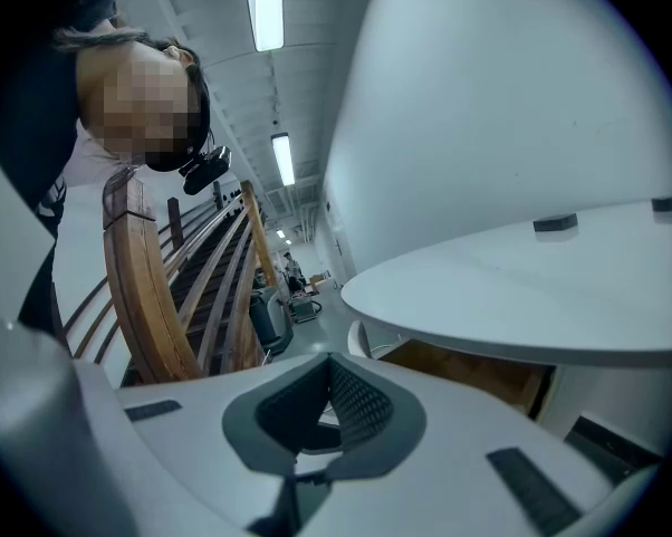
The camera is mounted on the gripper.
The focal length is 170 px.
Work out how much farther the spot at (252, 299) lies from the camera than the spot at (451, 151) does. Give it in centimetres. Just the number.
102.6

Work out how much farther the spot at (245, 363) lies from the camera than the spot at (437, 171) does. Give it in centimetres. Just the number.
34.8

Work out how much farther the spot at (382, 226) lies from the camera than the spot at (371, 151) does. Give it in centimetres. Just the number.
27.3

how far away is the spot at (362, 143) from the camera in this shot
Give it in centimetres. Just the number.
119.0

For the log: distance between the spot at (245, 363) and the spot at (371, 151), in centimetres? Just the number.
183.1

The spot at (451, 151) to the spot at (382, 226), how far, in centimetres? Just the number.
87.6

